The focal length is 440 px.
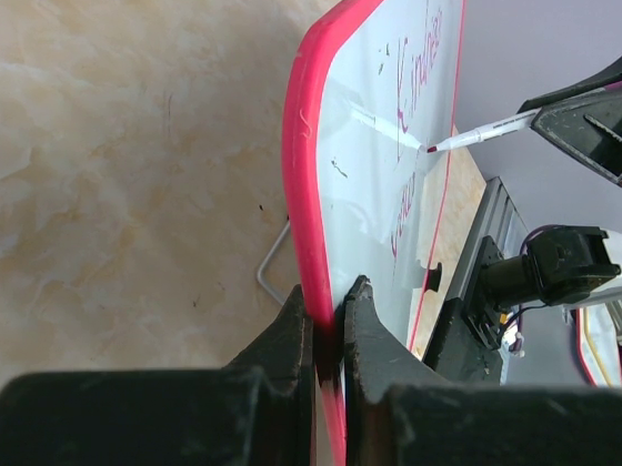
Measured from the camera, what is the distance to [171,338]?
0.796 ft

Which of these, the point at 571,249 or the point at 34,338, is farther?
the point at 571,249

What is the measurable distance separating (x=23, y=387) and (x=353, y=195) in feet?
0.315

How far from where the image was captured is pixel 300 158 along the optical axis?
0.284 feet

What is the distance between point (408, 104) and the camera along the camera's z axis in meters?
0.189

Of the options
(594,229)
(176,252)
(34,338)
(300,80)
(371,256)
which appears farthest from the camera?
(594,229)

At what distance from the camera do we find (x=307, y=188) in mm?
88

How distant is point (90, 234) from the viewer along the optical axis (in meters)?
0.228

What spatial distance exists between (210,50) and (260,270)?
17.6cm

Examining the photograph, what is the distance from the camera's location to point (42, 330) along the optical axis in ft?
0.654

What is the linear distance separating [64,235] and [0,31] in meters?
0.111

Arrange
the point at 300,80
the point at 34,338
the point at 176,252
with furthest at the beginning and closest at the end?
the point at 176,252, the point at 34,338, the point at 300,80

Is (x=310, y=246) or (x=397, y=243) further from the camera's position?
(x=397, y=243)

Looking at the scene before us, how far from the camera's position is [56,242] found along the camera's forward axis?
21.5 centimetres

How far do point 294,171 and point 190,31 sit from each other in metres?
0.291

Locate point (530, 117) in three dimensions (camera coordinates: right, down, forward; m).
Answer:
(0.146, -0.077, 0.282)

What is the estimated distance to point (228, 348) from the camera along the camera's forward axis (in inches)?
10.50

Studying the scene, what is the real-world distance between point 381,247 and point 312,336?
0.084m

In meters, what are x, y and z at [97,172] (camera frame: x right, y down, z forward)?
(-0.117, -0.033, 0.242)

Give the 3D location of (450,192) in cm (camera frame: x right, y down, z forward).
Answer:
(20.2, -5.9, 62.2)

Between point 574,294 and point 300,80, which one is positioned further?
point 574,294

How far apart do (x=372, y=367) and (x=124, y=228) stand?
0.661 ft

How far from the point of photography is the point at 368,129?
0.128 meters
